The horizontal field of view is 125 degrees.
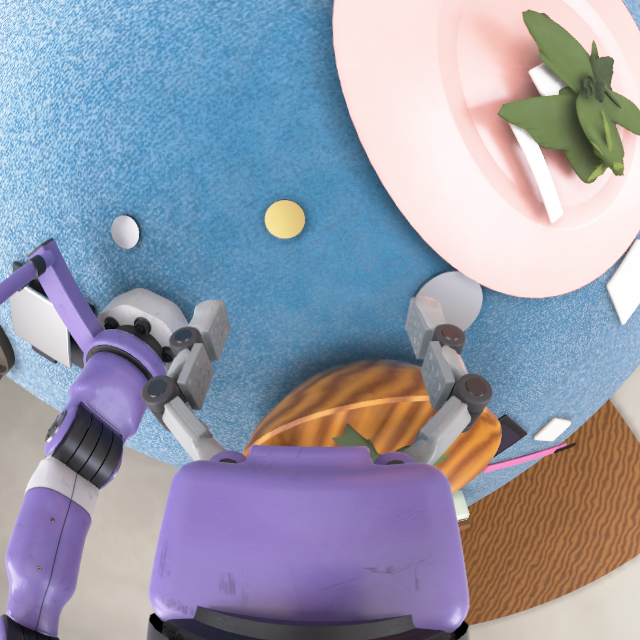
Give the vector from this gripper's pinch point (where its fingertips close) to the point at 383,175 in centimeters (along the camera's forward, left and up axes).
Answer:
(13.4, -6.5, 14.1)

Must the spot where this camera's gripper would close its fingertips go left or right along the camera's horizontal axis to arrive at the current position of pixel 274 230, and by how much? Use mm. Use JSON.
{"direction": "left", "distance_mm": 49}

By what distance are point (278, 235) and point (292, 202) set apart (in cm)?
4.1

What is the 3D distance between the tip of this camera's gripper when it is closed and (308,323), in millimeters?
259

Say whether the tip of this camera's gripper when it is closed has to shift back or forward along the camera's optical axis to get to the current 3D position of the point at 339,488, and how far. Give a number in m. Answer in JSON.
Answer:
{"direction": "back", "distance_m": 0.080}

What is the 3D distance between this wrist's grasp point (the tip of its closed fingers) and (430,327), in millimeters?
50

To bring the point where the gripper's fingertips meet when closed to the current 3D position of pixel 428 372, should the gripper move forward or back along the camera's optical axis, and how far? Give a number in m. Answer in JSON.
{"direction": "back", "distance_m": 0.029}

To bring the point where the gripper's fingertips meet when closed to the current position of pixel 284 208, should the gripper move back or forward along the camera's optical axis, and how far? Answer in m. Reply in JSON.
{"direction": "forward", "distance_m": 0.167}

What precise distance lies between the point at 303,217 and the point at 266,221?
41 mm

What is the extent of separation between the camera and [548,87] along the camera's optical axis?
180 mm

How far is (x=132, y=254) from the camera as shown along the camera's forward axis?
1.046ft

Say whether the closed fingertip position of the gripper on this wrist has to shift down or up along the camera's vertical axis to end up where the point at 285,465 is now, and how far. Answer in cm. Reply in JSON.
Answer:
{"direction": "down", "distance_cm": 3.5}

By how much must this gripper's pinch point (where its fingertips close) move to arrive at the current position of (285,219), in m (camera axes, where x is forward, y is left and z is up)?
(0.174, 0.036, 0.106)

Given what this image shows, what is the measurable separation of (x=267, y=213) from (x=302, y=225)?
4.1cm

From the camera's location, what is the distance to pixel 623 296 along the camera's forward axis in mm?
366

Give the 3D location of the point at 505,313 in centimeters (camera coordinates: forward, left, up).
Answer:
(39.3, -28.8, 1.0)

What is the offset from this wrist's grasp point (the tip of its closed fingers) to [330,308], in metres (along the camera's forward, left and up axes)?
(0.247, -0.015, 0.012)

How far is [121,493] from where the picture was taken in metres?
1.488

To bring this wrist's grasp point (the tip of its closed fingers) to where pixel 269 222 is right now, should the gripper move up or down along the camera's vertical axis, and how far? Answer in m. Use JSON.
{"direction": "up", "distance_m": 0.103}

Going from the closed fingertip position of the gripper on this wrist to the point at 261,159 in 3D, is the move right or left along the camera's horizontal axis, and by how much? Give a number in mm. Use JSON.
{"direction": "left", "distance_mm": 60}
